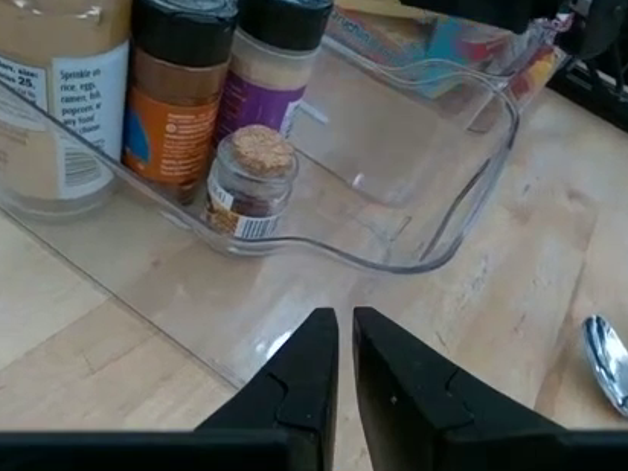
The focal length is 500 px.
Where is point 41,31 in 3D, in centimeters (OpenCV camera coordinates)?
(-9.5, -7.1, 16.8)

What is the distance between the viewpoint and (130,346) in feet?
0.680

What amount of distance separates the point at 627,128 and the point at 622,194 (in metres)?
0.157

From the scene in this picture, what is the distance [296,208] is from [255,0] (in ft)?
0.407

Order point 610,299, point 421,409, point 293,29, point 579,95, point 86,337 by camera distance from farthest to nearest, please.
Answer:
point 579,95 > point 610,299 > point 293,29 > point 86,337 > point 421,409

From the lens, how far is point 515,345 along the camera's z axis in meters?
0.291

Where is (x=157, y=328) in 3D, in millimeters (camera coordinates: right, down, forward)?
(-70, 42, 218)

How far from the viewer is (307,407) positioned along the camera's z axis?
6.3cm

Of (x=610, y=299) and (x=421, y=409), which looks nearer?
(x=421, y=409)

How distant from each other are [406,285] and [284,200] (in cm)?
9.5

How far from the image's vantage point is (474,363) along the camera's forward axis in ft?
0.887

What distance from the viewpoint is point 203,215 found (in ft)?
0.842

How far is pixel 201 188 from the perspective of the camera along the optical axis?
267 mm

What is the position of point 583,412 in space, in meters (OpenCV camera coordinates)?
(0.147, 0.097, 0.274)

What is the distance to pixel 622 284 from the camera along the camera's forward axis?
0.375m

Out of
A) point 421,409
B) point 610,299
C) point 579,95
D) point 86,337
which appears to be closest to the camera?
point 421,409

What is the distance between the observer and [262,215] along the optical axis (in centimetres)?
24.5

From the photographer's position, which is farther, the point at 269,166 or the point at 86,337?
the point at 269,166

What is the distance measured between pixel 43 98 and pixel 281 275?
139mm

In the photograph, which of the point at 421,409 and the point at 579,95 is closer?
the point at 421,409

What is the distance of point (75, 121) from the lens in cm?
19.9

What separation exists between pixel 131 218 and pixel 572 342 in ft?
0.891

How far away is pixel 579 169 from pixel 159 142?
16.45 inches
